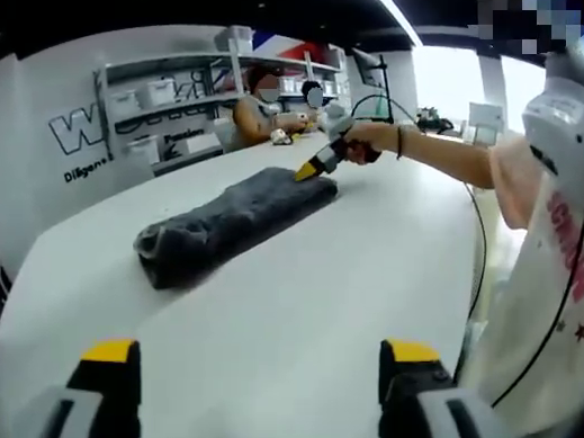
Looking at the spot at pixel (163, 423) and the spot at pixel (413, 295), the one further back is the spot at pixel (413, 295).
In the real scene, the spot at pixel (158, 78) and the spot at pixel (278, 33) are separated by 2.950 m, point to point.
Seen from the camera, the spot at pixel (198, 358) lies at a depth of 0.163 m.
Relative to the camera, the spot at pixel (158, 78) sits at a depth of 2.411 m.
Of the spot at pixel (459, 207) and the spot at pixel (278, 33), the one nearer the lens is the spot at pixel (459, 207).
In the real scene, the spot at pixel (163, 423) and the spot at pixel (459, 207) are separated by 0.530 m, point to point.
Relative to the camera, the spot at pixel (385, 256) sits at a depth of 0.273 m.
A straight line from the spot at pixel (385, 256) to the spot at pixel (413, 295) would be 0.073 m long.
